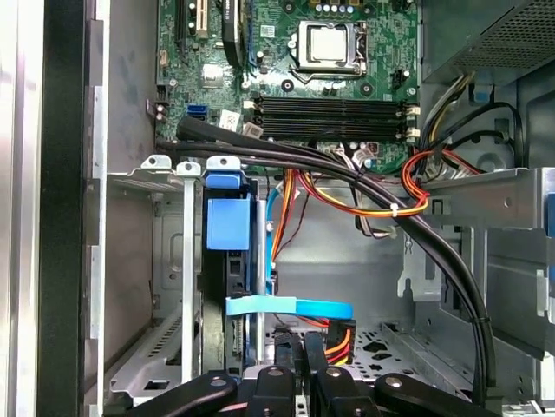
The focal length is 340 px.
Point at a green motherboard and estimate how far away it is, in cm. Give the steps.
Position in the image: (195, 74)
Endpoints: (157, 69), (416, 69)
Size in the image = 416 − 157 = 259 px
True size ≈ 24.6 cm
Distance from the camera = focal length × true size / size in the image = 340 × 24.6 / 259 = 32.3 cm
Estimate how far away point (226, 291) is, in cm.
18.1
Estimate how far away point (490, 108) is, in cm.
30.4
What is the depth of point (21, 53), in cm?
32.4
